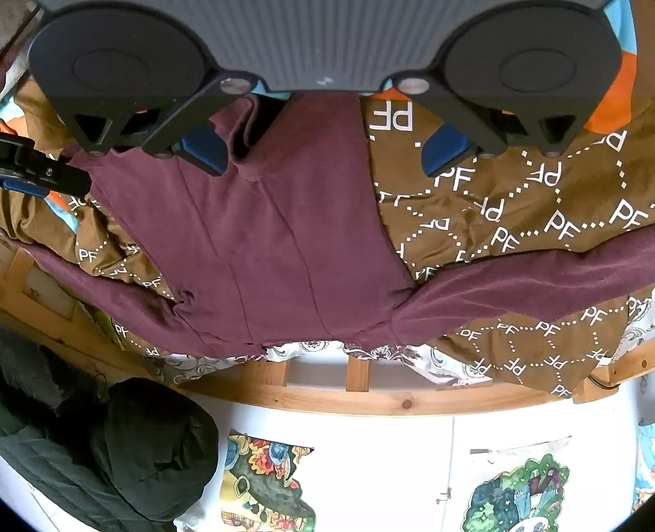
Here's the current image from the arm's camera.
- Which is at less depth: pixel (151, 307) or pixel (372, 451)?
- pixel (151, 307)
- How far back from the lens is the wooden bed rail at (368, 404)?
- roughly 0.554 m
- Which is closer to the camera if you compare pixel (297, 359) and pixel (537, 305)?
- pixel (537, 305)
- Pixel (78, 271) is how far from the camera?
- roughly 0.361 m
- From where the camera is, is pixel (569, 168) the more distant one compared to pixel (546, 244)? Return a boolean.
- false
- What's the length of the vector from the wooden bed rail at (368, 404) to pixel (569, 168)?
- roughly 0.545 m
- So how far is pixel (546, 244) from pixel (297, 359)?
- roughly 0.581 m
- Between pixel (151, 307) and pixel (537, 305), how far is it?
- roughly 0.559 m
